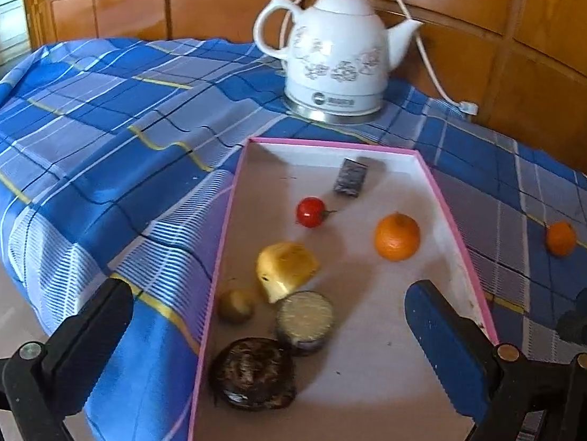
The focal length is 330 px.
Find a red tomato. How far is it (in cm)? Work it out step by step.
Location: (311, 211)
Opposite edges: (295, 207), (326, 217)
Size in the image = √((326 − 295)² + (217 − 207)²) = 33 px
Real size ≈ 2.7 cm
Distance from the camera = focal length × real size ÷ size in the image = 330 × 2.7 ÷ 33 = 27.0 cm
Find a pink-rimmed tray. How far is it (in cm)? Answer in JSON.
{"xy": [456, 234], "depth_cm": 24.0}
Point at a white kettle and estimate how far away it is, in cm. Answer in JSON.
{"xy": [332, 61], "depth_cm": 38.9}
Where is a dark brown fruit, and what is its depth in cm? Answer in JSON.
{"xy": [253, 373], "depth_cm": 15.6}
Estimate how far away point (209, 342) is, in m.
0.175
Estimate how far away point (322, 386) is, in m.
0.173
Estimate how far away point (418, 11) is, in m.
0.469
